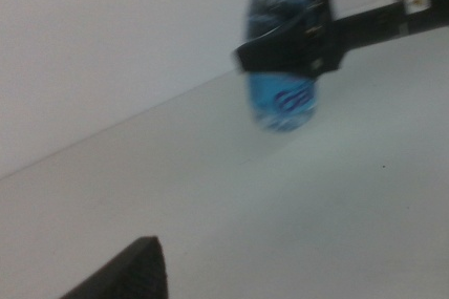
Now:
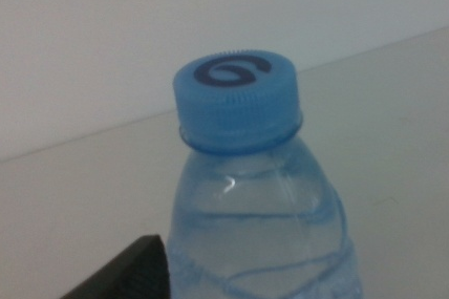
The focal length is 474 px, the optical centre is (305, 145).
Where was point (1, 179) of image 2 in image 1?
out of view
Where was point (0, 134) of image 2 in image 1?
out of view
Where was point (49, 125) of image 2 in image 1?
[13, 163]
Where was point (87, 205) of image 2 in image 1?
[59, 206]
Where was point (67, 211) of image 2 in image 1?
[47, 213]
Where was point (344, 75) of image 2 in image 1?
[217, 91]
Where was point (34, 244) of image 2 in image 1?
[32, 235]
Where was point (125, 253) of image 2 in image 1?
on the gripper
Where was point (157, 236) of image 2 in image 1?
on the gripper
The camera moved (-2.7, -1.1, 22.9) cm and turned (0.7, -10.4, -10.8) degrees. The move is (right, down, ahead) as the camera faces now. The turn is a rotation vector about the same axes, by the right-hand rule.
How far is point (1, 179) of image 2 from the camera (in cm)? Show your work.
In image 1: out of view, so can't triangulate
Depth ≈ 37.3 cm
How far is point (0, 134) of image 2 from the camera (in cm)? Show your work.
In image 1: out of view, so can't triangulate
Depth ≈ 38.8 cm
